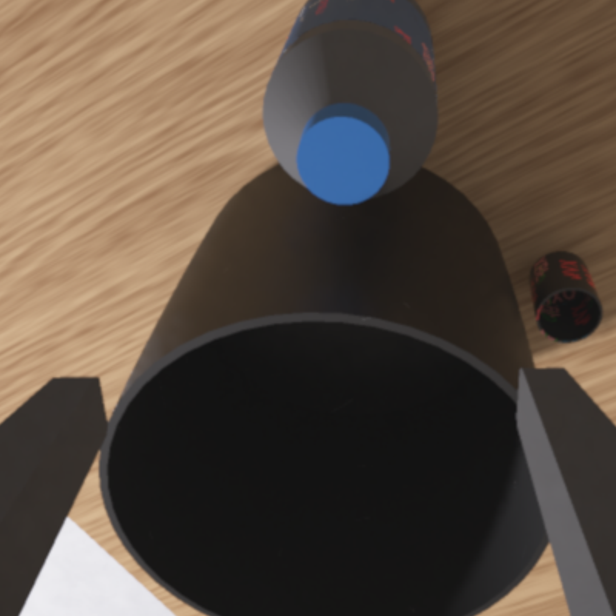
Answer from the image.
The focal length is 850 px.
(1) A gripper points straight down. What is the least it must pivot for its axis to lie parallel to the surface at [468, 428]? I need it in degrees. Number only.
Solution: 3
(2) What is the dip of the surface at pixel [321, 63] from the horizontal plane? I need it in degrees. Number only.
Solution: 54
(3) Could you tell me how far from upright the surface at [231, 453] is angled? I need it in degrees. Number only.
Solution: 3
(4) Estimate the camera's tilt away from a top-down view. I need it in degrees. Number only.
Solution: 33
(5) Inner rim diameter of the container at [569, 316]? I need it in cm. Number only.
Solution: 3.0
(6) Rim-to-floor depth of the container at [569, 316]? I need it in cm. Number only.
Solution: 3.2
